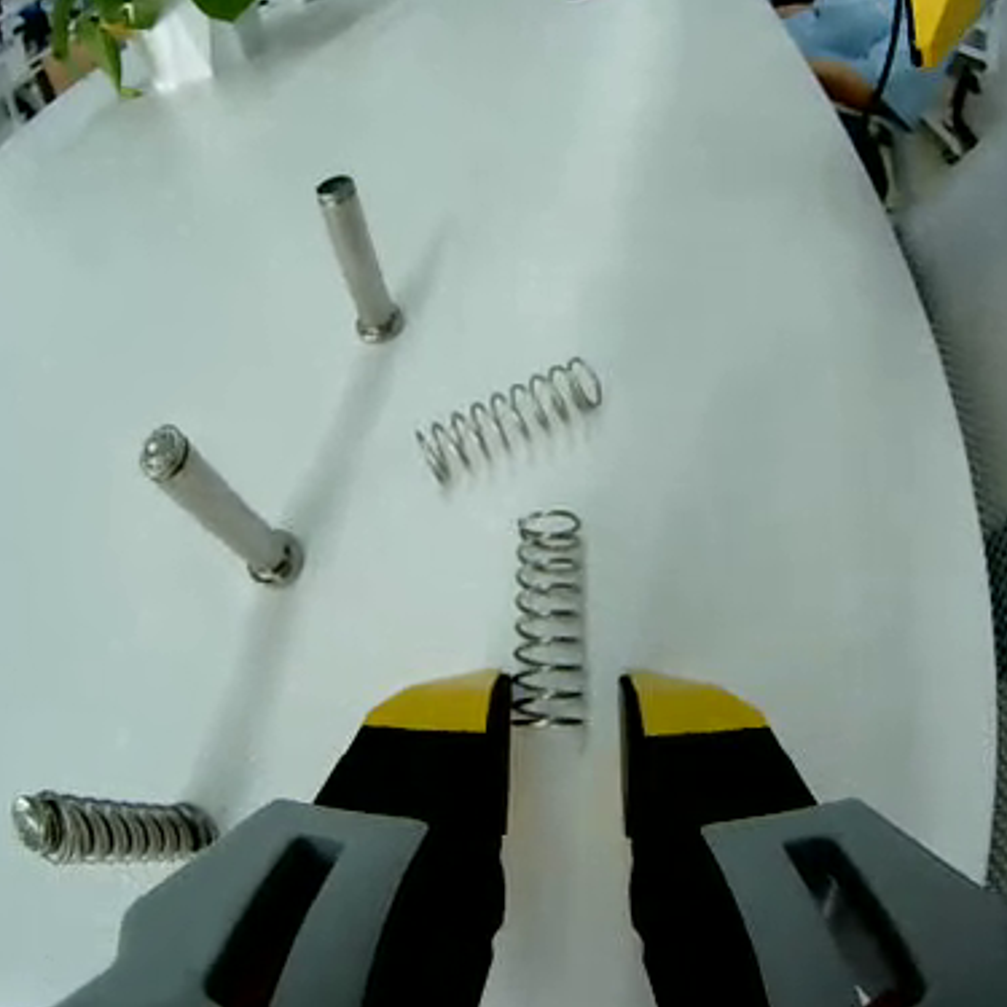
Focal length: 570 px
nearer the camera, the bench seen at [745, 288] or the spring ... the spring
